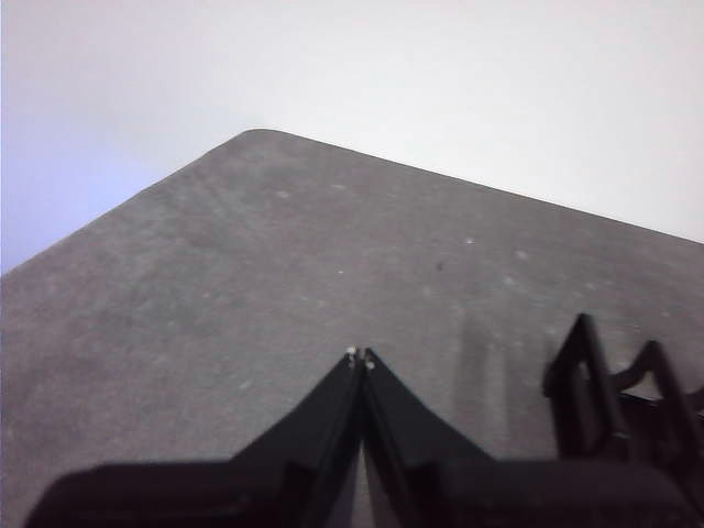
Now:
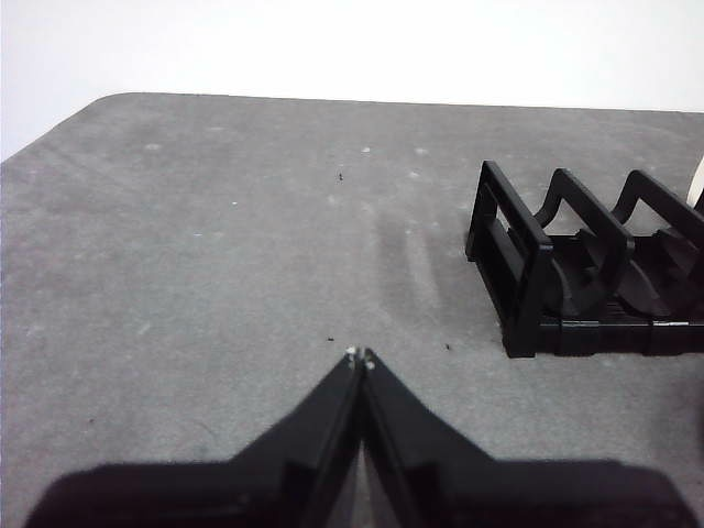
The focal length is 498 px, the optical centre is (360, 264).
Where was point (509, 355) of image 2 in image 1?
hidden
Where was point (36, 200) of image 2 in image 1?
[181, 228]
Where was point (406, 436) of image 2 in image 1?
on the gripper
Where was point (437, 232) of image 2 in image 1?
[518, 354]
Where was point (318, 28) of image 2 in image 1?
[453, 111]
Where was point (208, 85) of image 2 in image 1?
[341, 138]
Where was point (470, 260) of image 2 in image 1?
[545, 394]
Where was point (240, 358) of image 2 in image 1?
hidden
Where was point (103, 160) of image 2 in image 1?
[240, 198]
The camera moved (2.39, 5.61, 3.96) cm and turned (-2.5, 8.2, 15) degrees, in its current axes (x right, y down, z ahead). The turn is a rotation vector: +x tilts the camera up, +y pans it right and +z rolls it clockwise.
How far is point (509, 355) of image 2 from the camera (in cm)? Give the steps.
Match in image 1: hidden, so can't triangulate
Depth by eye ≈ 30.2 cm
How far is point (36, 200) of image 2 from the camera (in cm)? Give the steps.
Match in image 1: (181, 228)
Lens distortion: small
Without the rotation = (181, 228) rotated by (2.5, -8.2, -15) degrees = (89, 264)
Disparity in y = 264 − 200 = 64 px
Pixels from centre = 264 − 264 = 0 px
Depth = (focal length × move down − pixels from centre × move ahead) / disparity = (498 × 5.61 − 0 × 3.96) / 64 = (2793.78 − 0) / 64 = 2793.78 / 64 = 43.7 cm
